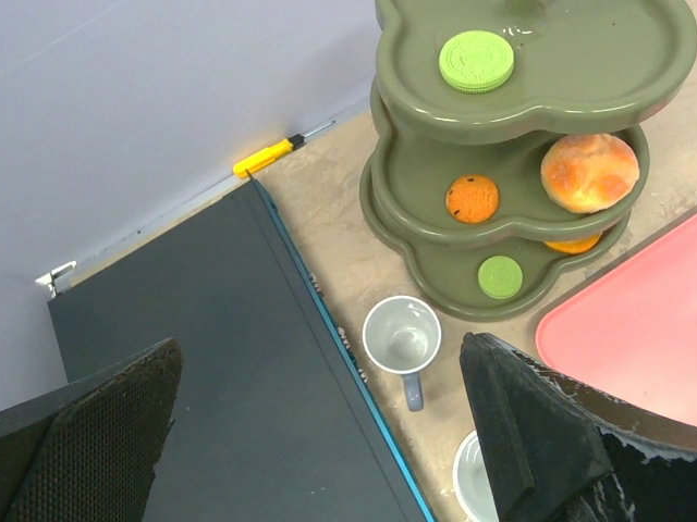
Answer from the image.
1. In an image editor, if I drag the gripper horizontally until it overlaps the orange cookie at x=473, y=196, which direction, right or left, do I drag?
Right
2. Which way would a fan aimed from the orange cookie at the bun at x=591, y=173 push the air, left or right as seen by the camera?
Right
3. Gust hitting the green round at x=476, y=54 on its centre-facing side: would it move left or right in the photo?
Right
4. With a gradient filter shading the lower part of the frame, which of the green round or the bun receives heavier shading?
The bun
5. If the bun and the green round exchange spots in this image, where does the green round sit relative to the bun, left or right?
Right
